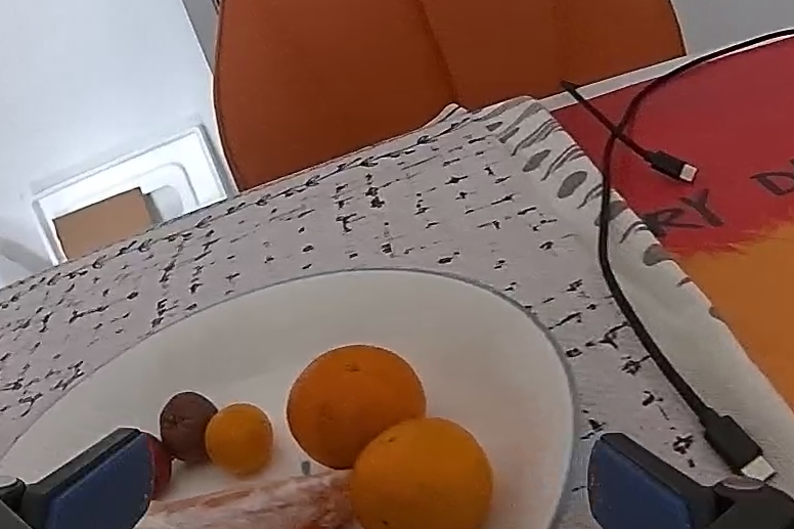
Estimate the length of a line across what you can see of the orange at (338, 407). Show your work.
Real size ≈ 4.2 cm
Edges: (295, 439), (405, 361)
Size in the image = sqrt((405 - 295)^2 + (439 - 361)^2) = 135 px
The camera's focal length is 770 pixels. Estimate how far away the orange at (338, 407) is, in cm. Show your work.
Distance = focal length * real size / size in the image = 770 * 4.2 / 135 = 24.0 cm
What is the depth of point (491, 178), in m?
0.405
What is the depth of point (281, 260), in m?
0.406
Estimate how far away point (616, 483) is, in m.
0.113
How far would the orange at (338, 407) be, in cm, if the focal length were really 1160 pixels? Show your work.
Distance = focal length * real size / size in the image = 1160 * 4.2 / 135 = 36.1 cm
